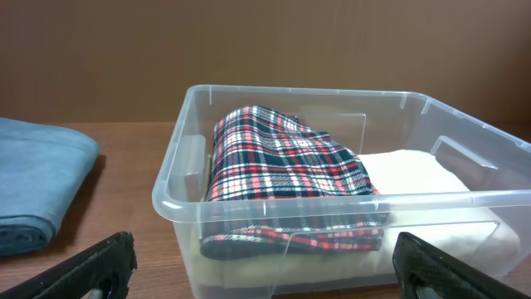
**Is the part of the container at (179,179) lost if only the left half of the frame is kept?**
no

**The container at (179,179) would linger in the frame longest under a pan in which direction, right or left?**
left

